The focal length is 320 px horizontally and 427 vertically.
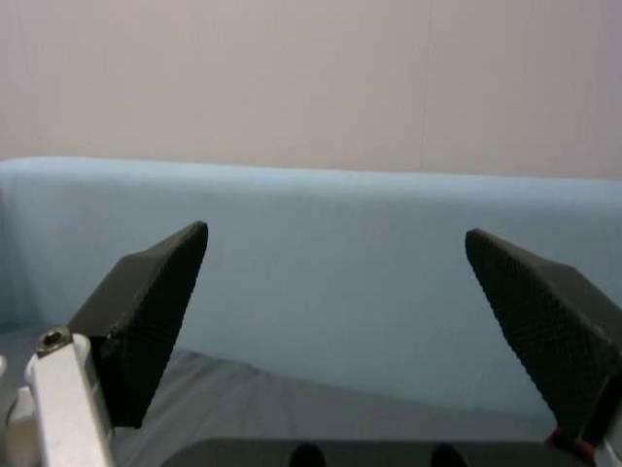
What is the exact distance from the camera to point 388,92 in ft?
1.555

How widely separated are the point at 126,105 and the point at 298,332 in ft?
1.466

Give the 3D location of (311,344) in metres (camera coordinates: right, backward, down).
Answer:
(0.006, -0.425, 0.109)

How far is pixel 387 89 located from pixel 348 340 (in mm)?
283

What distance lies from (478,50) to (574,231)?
22.8 cm

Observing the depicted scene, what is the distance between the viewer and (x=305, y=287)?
41.2 cm

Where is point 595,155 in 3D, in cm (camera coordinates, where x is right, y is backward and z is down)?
(39.9, -43.1, -8.5)

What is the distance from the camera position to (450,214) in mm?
359

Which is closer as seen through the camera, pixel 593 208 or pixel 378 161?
pixel 593 208

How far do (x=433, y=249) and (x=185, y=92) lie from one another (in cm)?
44.7

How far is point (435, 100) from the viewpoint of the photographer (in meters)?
0.462

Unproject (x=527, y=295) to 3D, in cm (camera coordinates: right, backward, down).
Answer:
(6.6, -9.4, 1.3)

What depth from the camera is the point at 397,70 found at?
0.468m

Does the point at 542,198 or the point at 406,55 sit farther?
the point at 406,55

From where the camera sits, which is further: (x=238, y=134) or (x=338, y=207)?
(x=238, y=134)

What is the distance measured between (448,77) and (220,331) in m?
0.432

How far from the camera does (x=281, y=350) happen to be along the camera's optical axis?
0.439 metres

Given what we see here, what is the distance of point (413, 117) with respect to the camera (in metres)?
0.471

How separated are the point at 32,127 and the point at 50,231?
0.750 feet

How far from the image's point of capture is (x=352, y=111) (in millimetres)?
489

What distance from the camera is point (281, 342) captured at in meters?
0.436
